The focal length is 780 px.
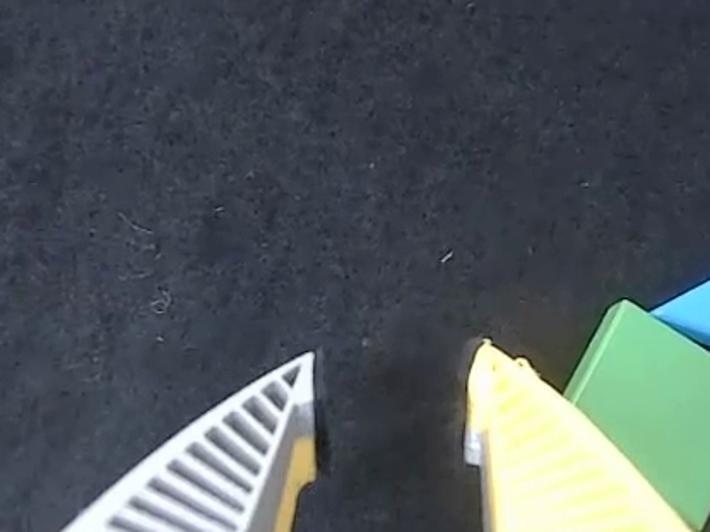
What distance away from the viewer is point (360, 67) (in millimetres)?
186

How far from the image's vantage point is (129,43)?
18.1cm

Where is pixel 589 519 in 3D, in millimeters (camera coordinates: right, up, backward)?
(28, -31, -95)

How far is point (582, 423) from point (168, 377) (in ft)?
0.28

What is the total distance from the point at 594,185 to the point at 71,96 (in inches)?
4.81

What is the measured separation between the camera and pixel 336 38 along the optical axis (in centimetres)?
18.7

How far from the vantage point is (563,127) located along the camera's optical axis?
0.612 feet

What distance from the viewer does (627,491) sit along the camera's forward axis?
98 millimetres

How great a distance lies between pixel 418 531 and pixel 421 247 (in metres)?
0.06

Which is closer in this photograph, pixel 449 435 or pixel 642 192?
pixel 449 435

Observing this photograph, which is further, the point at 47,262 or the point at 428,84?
the point at 428,84

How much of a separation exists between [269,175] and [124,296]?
0.04 metres

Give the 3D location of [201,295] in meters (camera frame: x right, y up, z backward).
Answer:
(-0.033, -0.006, -0.166)

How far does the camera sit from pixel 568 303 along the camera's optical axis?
0.571ft

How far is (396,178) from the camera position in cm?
17.8

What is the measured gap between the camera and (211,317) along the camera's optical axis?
0.540 feet

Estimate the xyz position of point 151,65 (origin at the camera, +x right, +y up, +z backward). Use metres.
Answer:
(-0.047, 0.046, -0.180)

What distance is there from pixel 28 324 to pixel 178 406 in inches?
1.39

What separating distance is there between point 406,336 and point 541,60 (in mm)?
78

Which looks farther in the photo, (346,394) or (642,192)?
(642,192)

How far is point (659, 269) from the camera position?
0.18 metres
